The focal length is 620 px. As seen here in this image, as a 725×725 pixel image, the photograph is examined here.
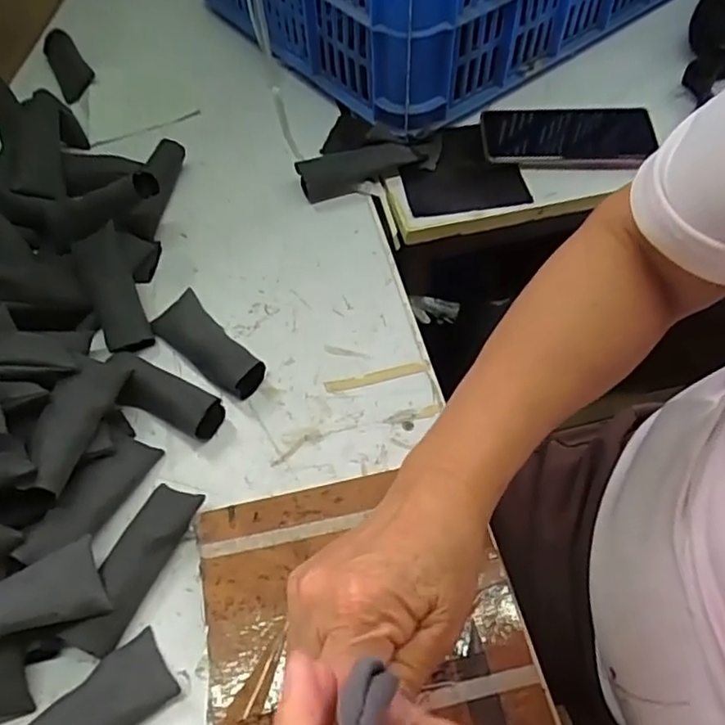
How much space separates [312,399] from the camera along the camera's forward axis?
44.9 cm

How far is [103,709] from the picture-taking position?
0.328 metres

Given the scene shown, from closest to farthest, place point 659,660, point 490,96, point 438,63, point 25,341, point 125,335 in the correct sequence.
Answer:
1. point 659,660
2. point 25,341
3. point 125,335
4. point 438,63
5. point 490,96

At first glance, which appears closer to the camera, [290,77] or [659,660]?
[659,660]

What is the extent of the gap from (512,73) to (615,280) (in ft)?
1.238

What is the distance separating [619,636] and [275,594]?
0.199m

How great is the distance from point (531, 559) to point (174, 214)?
0.410 m

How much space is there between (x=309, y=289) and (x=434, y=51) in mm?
232

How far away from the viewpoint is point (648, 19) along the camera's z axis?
27.02 inches

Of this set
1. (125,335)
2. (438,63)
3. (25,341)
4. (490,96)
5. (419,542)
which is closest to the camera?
(419,542)

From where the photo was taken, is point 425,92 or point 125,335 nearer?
point 125,335

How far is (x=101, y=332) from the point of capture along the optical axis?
479mm

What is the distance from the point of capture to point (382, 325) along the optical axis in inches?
18.95

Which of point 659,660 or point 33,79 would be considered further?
point 33,79

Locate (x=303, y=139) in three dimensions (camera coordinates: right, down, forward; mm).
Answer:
(-60, -225, 620)

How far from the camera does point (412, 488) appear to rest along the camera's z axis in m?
0.271

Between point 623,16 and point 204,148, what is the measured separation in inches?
18.56

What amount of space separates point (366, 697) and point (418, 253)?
0.456 m

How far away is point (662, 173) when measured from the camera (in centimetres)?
29.9

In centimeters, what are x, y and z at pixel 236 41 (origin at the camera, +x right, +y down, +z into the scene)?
(-13.9, -35.7, 68.3)

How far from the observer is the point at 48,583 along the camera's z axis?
340mm

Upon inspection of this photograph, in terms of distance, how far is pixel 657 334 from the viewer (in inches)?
13.65

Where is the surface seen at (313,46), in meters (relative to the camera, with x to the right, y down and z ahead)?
(-0.046, -0.302, 0.587)
